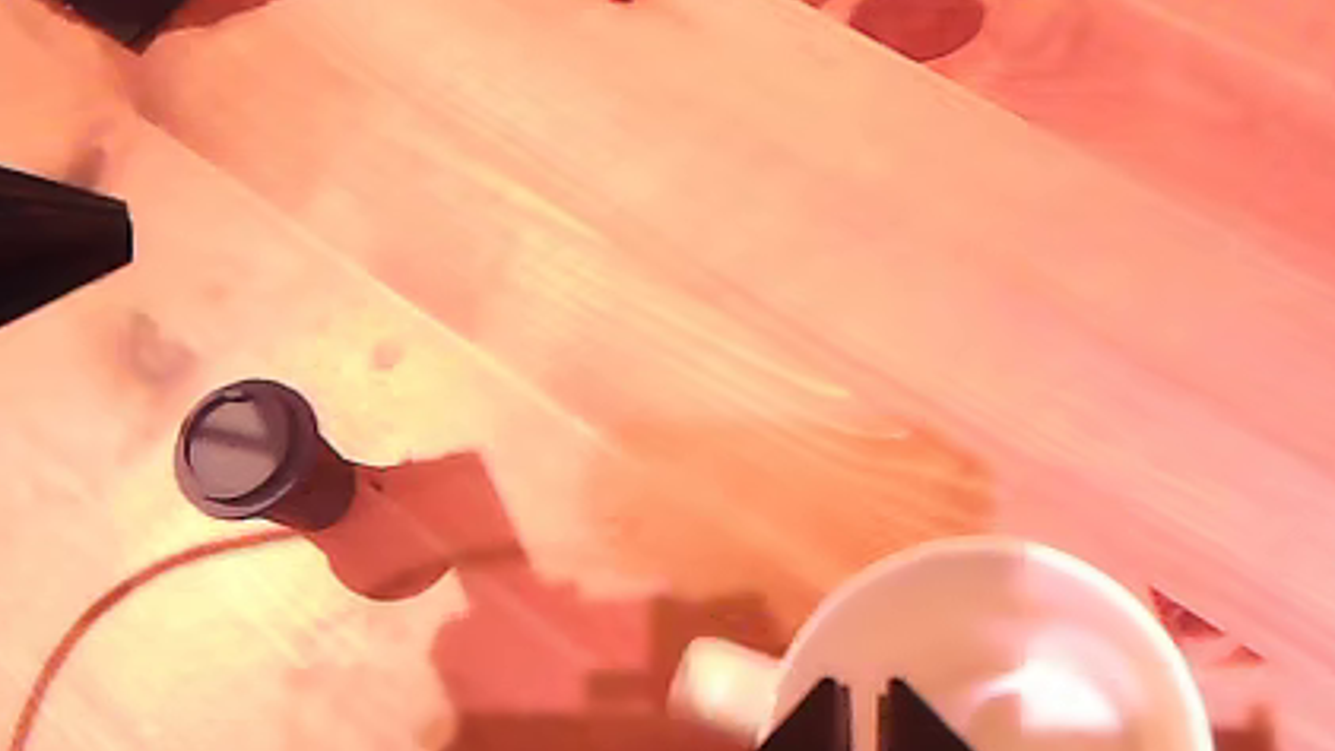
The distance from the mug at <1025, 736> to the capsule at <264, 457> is 20 centimeters.
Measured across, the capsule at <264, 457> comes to 5 centimeters.
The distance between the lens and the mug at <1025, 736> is 29 centimeters.
